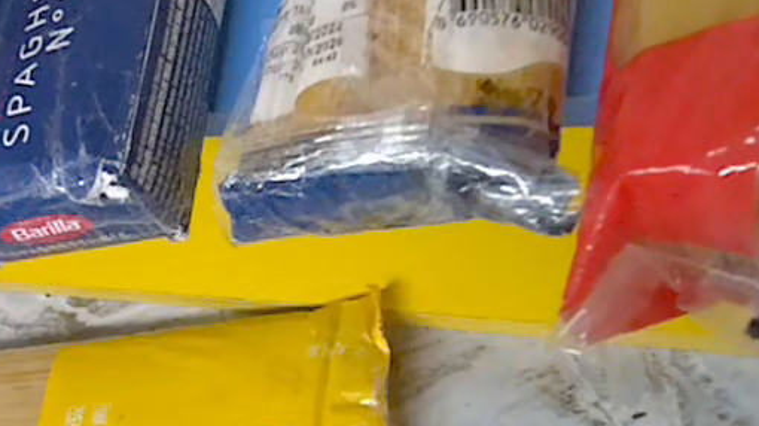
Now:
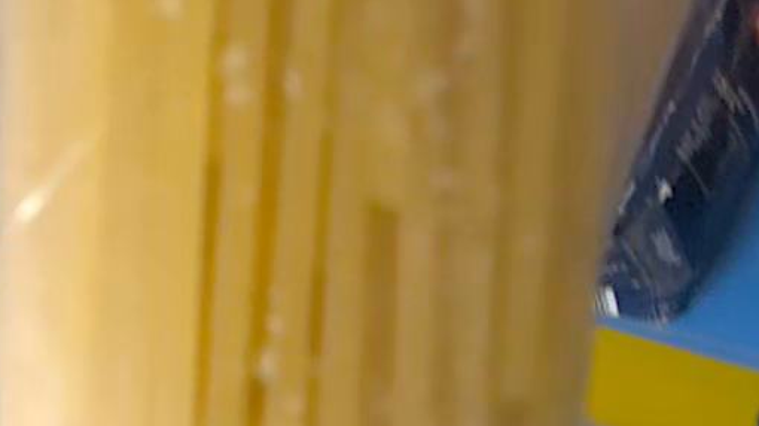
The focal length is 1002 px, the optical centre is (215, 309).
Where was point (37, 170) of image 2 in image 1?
moved
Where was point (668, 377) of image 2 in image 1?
hidden
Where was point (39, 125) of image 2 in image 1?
moved
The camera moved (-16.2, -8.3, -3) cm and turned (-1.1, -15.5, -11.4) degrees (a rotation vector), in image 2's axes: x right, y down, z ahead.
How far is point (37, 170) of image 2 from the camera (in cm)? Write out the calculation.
Same point in image 1: it moved, so can't triangulate
Depth by eye ≈ 5.5 cm
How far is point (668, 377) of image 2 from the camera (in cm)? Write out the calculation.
Same point in image 1: hidden, so can't triangulate
Depth by eye ≈ 51.5 cm
